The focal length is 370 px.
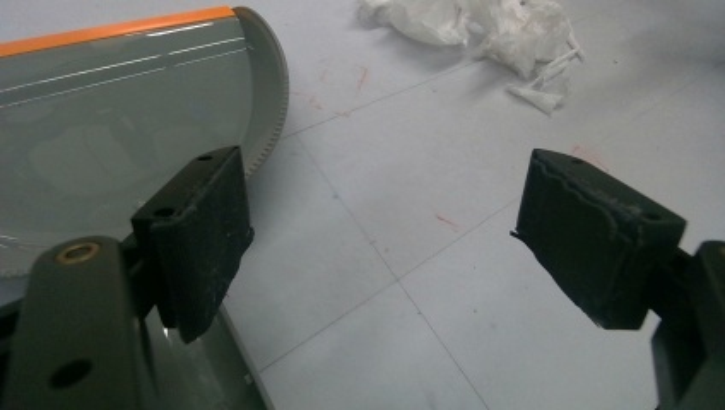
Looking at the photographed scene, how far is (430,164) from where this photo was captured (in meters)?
0.202

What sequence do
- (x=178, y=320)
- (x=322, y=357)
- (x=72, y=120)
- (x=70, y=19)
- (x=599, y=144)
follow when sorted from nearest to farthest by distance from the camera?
(x=178, y=320)
(x=322, y=357)
(x=72, y=120)
(x=70, y=19)
(x=599, y=144)

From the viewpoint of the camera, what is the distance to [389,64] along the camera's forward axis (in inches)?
9.25

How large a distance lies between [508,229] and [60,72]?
0.240 meters

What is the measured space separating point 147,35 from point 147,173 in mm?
92

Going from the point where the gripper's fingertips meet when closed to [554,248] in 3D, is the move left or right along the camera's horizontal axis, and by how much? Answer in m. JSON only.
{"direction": "right", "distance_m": 0.043}

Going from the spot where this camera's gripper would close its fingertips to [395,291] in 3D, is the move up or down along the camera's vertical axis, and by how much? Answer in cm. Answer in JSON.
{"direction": "down", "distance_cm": 4.3}

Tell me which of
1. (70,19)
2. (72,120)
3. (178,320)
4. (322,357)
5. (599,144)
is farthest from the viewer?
(599,144)

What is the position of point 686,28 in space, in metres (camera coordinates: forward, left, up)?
(0.334, -0.293, 0.160)

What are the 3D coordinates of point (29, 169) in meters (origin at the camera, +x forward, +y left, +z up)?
(0.159, 0.143, 0.015)

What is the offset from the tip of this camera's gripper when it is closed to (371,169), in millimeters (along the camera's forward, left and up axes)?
(86, 0, 14)

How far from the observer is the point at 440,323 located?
0.161 meters

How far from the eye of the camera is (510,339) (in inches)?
6.44

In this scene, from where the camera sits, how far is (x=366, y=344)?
0.152m

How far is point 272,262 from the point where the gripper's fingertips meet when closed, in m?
0.075

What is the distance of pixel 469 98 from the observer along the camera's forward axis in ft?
0.767

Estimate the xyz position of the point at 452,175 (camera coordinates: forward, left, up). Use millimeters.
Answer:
(202, -49, 16)

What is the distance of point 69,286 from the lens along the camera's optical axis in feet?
0.198

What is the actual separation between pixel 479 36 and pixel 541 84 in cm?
5.6

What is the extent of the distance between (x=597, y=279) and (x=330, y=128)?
151mm

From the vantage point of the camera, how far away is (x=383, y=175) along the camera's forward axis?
0.194 m

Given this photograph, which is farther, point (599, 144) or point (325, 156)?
point (599, 144)

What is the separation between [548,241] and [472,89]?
168 mm

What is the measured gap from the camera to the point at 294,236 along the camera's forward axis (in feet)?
0.553

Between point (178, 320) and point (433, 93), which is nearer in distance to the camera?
point (178, 320)

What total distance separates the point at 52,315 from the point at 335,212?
0.128 metres
